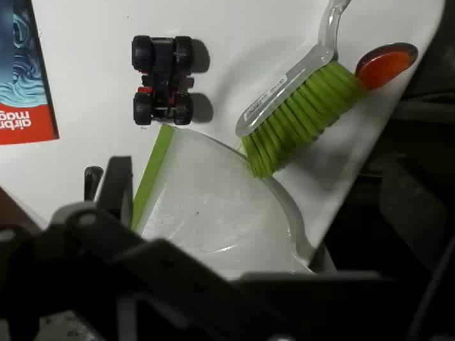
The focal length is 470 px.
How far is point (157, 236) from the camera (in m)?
0.57
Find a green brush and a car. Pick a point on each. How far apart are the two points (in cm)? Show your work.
Green brush: pixel (302, 114), depth ≈ 45.4 cm
Car: pixel (162, 80), depth ≈ 42.5 cm
Gap across the image ≈ 13.9 cm
Depth gap = 45.4 − 42.5 = 2.9 cm
Total distance = √(gap across the image² + depth gap²) = √(13.9² + 2.9²) = 14.2 cm
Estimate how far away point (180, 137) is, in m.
0.50
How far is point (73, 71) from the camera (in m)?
0.45
